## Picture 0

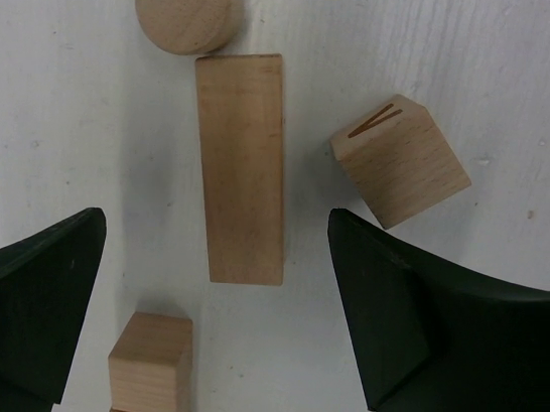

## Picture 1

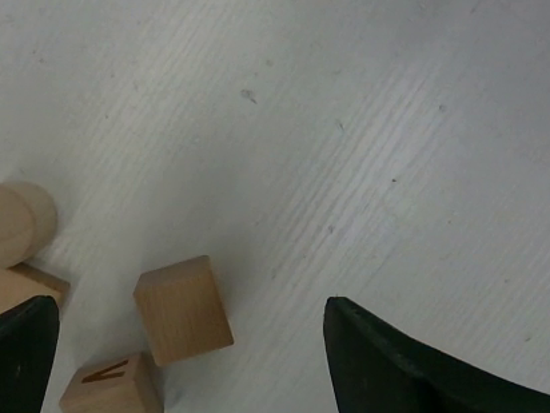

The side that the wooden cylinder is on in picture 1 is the left.
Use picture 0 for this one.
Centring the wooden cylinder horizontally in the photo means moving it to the right.
